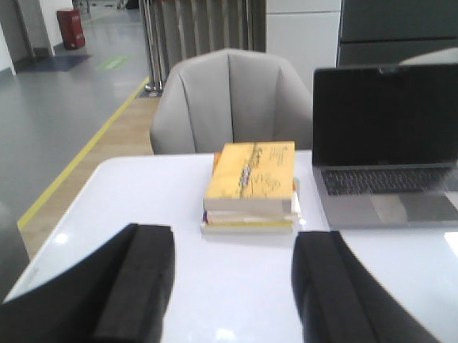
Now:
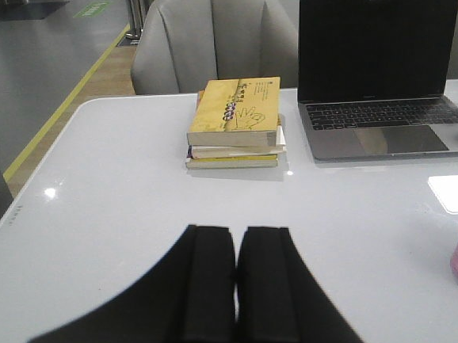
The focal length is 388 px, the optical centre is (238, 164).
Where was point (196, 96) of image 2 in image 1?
[212, 158]
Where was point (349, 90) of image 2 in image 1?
[362, 156]
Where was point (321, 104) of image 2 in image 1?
[335, 169]
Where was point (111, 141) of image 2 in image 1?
[128, 202]
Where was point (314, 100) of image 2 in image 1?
[329, 164]
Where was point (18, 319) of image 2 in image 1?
out of view
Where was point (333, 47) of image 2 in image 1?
[347, 114]
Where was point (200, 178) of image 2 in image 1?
[215, 244]
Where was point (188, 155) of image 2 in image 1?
[204, 219]
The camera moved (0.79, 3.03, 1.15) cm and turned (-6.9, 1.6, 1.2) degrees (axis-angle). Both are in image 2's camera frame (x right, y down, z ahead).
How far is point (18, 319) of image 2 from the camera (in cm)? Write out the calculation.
Same point in image 1: out of view, so can't triangulate
Depth by eye ≈ 43.1 cm
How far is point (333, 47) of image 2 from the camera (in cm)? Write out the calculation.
Same point in image 1: (347, 114)
Lens distortion: small
Corrected for the turn = (347, 114) rotated by (6.9, -1.6, -1.2) degrees = (336, 64)
Parallax in y = 64 − 47 = 17 px
Pixels from centre = 64 − 164 = -100 px
Depth = (focal length × move down − pixels from centre × move ahead) ÷ parallax = (388 × 3.03 − (-100) × 1.15) ÷ 17 = (1175.64 − (-115)) ÷ 17 = 1290.64 ÷ 17 = 75.9 cm
